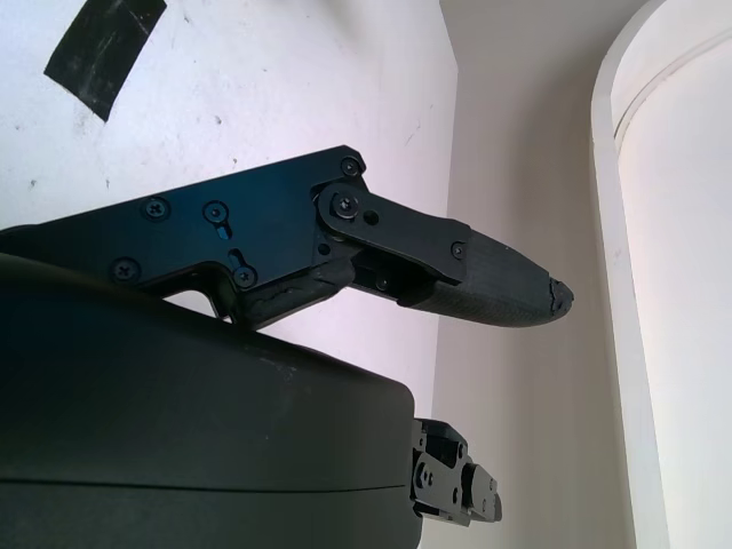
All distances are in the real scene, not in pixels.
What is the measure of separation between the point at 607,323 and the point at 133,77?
0.64 m

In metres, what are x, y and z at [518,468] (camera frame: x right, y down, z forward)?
(0.195, 0.262, 0.609)

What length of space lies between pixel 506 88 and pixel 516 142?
0.12 metres

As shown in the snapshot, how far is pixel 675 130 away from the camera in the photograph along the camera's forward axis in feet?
2.51

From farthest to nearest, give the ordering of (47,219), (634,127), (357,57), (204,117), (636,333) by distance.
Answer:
1. (634,127)
2. (636,333)
3. (357,57)
4. (204,117)
5. (47,219)

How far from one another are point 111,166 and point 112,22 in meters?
0.07

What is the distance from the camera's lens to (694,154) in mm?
734

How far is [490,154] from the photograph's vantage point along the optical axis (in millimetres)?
855

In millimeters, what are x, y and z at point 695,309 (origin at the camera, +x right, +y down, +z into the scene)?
(465, 49, 646)

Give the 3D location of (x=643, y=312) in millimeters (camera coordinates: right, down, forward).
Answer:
(396, 55, 660)

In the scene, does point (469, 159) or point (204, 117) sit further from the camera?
point (469, 159)

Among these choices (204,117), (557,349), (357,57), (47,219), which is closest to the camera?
(47,219)

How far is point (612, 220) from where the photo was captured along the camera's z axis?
27.06 inches

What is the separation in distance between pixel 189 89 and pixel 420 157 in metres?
0.45

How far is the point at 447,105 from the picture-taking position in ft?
2.75

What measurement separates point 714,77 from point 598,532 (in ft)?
2.54

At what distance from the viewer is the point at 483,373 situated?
67.0 cm

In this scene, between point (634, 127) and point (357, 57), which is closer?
point (357, 57)

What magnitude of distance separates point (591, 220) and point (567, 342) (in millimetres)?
230

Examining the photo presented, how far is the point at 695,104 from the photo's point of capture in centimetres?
77.1

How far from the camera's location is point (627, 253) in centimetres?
64.7

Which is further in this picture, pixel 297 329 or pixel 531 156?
pixel 531 156

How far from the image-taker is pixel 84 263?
7.0 cm
